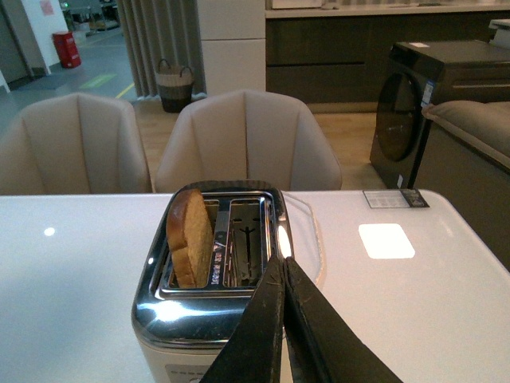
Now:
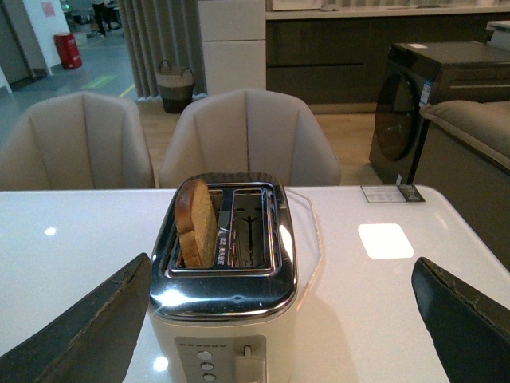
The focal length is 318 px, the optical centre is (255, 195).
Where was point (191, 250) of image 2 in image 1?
[184, 268]
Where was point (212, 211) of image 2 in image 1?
[208, 223]
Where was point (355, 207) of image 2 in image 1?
[357, 212]
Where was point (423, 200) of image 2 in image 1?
[427, 206]
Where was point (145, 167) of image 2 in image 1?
[141, 170]
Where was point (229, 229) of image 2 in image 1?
[224, 244]
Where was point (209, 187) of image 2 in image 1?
[204, 196]
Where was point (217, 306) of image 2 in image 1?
[210, 332]
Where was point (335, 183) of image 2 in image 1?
[336, 187]
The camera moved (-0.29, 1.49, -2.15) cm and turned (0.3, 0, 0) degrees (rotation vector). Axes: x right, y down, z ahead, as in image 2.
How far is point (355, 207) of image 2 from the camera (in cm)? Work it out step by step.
In image 1: (357, 212)
Lens distortion: small
With the camera's turn undone = (357, 212) rotated by (-0.3, 0, 0) degrees = (357, 214)
Disparity in y = 214 - 207 = 7 px, too small to triangulate
Depth ≈ 72.6 cm
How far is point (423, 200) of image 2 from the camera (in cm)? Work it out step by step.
In image 1: (427, 206)
Lens distortion: small
With the camera's turn undone = (427, 206) rotated by (-0.3, 0, 0) degrees = (427, 208)
Disparity in y = 208 - 200 = 8 px, too small to triangulate
Depth ≈ 73.8 cm
